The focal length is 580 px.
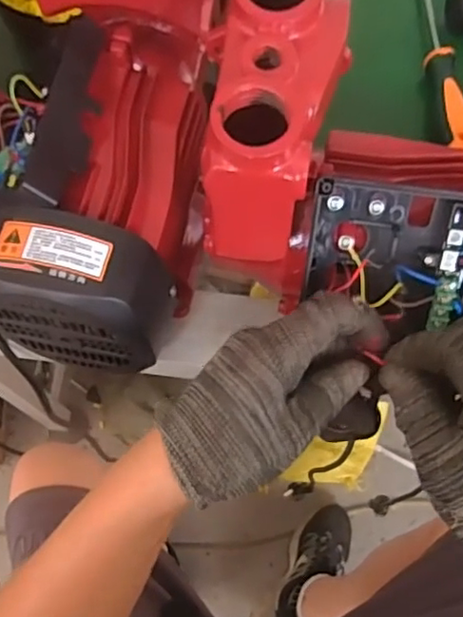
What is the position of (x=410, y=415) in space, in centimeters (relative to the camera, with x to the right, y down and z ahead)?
(9.7, 6.1, 30.7)

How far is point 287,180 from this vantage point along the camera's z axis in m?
0.28

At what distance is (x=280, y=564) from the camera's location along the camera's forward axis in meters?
1.05

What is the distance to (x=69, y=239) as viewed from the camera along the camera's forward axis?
347 millimetres

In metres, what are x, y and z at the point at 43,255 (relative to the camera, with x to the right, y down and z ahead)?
(-0.106, -0.025, 0.343)

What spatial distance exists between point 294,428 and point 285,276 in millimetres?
120

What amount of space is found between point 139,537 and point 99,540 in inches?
0.86

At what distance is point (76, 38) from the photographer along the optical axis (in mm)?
386

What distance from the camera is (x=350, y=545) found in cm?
104.5

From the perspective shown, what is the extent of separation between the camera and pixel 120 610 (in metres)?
0.31

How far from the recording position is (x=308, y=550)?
0.99 m

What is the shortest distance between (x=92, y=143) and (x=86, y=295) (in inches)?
3.85

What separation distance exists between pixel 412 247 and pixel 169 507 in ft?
0.68

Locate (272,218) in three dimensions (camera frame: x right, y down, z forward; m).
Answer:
(0.021, -0.042, 0.315)

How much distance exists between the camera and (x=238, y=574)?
1.05m

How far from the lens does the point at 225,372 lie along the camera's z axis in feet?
1.00
